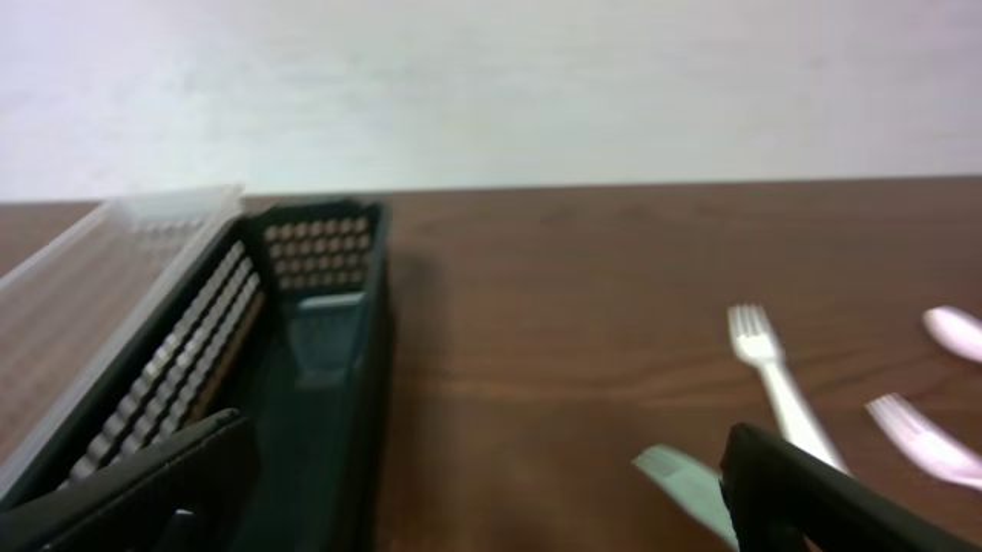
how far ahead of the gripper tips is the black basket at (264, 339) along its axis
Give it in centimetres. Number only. 26.2
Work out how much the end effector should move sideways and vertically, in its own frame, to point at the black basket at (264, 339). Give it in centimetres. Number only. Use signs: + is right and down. [-17.7, +13.9]
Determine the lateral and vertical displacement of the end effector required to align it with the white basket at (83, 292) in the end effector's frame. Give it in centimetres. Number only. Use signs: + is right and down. [-31.4, +10.0]
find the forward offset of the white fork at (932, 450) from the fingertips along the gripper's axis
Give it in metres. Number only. 0.133
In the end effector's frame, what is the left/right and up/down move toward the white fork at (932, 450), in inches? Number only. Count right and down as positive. [+9.4, +5.0]
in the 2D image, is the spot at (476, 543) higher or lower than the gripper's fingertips Lower
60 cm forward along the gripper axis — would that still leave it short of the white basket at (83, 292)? No
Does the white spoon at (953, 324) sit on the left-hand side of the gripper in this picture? No
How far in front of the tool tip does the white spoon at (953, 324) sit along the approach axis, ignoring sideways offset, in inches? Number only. 8.8
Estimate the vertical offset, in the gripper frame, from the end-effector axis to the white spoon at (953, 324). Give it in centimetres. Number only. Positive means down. +10.1
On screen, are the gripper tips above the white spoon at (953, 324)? No
